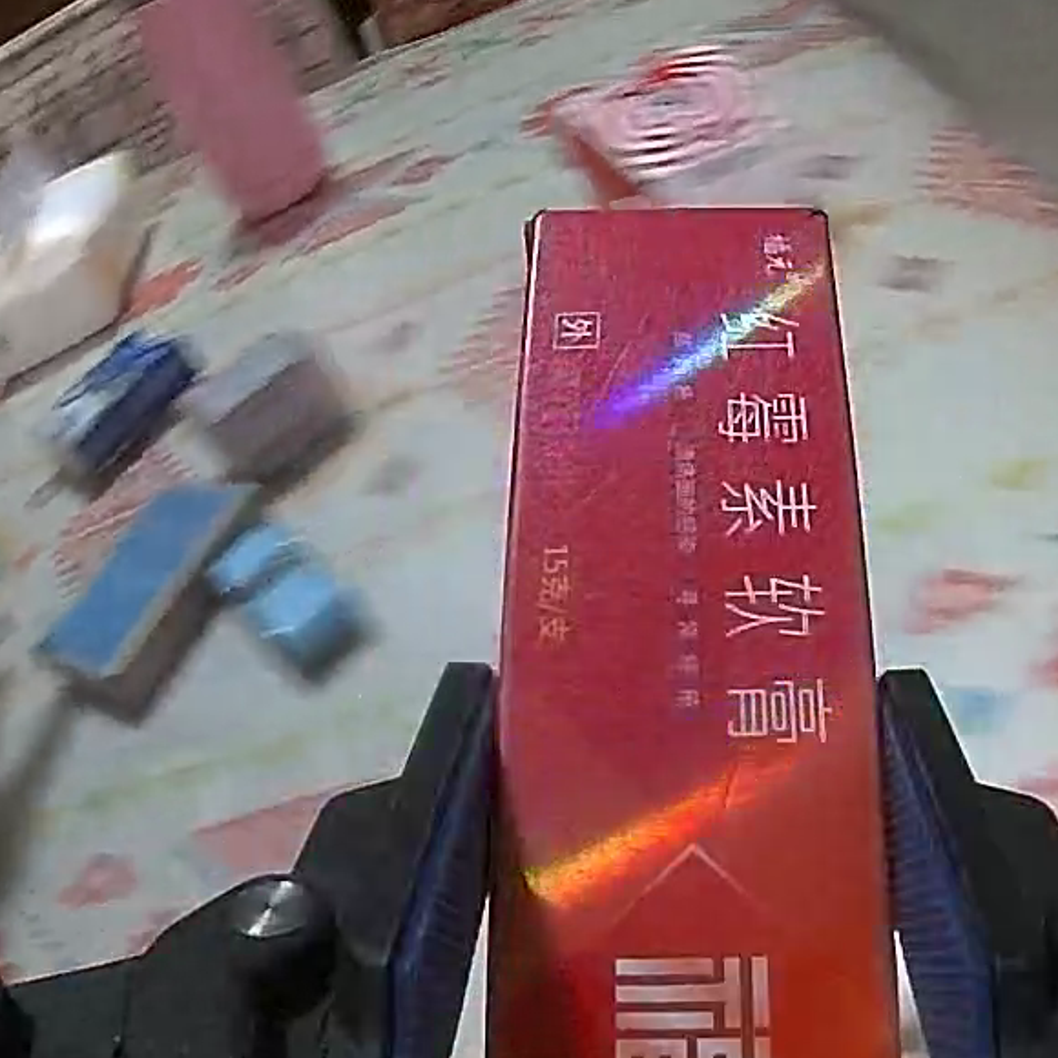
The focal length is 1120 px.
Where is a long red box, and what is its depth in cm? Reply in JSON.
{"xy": [692, 1049], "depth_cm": 9.2}
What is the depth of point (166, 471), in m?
0.43
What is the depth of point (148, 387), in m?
0.45
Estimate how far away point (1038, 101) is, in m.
1.96
